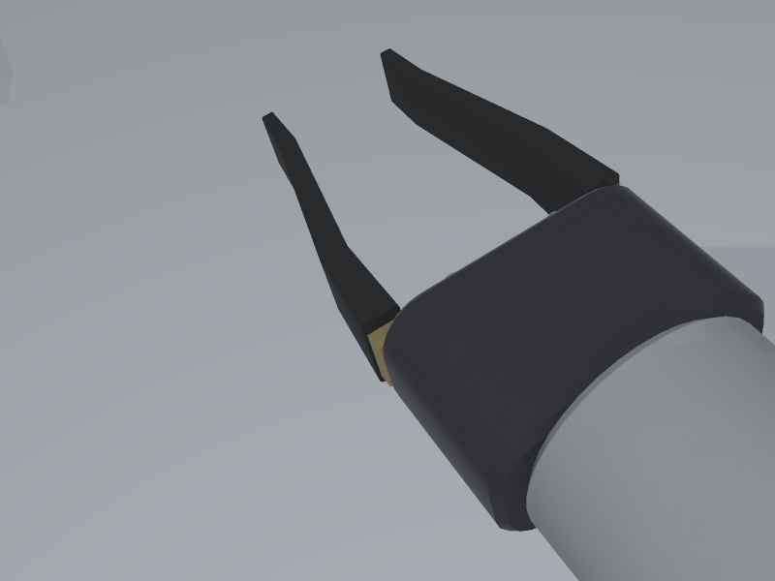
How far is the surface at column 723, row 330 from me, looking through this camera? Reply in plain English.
Close to 229 millimeters.
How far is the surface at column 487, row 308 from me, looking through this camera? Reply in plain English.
Close to 256 millimeters.
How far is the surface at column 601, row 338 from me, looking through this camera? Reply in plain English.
Close to 244 millimeters.
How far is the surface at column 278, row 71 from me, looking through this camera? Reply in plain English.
Close to 680 millimeters.
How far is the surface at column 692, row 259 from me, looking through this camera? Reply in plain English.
Close to 255 millimeters.
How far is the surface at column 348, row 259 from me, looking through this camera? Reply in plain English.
Close to 290 millimeters.
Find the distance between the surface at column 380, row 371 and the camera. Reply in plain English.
It's 289 millimeters away.
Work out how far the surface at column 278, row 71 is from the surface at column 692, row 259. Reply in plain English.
Somewhere around 472 millimeters.
